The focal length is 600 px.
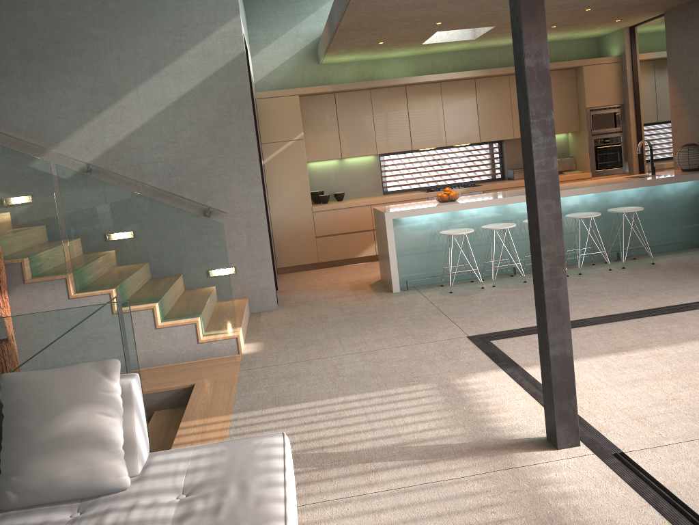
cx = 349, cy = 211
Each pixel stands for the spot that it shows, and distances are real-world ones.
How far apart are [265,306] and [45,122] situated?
2.94 m

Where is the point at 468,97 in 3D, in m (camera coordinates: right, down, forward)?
(1.76, -1.69, 8.93)

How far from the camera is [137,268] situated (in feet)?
16.5

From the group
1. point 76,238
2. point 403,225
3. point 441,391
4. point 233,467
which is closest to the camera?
point 233,467

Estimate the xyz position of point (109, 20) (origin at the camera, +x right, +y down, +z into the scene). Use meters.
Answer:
(-2.43, -1.94, 6.11)

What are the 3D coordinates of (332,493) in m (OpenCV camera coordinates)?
(-0.08, 1.32, 2.84)

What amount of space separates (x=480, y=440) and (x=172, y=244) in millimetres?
3027

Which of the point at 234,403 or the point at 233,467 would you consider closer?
the point at 233,467

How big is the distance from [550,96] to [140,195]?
3.46 meters

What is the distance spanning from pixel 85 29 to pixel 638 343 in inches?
228

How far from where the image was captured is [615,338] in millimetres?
4528

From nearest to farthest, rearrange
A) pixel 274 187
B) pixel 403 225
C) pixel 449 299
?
1. pixel 449 299
2. pixel 403 225
3. pixel 274 187

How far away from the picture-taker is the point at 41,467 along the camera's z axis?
7.36 ft

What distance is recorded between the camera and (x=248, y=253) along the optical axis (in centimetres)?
647

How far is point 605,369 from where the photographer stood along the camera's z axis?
13.0 feet

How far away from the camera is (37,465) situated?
7.36 feet

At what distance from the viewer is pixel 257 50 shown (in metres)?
8.90

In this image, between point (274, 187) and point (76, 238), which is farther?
point (274, 187)

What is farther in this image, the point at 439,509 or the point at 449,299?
the point at 449,299

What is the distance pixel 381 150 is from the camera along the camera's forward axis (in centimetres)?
884

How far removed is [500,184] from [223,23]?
4.65m

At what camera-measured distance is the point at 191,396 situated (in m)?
4.29

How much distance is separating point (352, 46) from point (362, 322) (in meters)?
3.82
